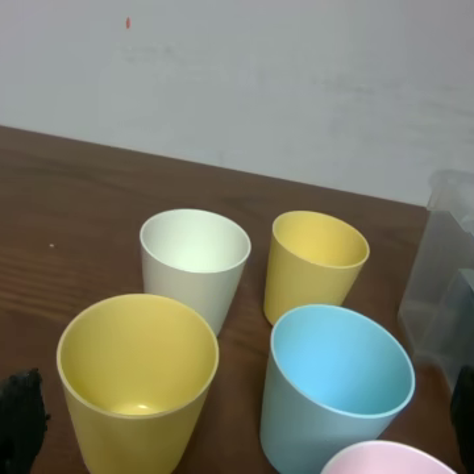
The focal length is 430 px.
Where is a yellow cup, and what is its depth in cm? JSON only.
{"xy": [320, 248], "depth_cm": 35.8}
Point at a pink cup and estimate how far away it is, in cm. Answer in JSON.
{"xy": [375, 452], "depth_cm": 20.1}
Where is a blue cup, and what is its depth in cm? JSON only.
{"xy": [340, 375], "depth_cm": 27.1}
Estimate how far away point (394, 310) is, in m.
0.401
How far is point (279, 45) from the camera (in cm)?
50.6
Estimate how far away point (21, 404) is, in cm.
8.5
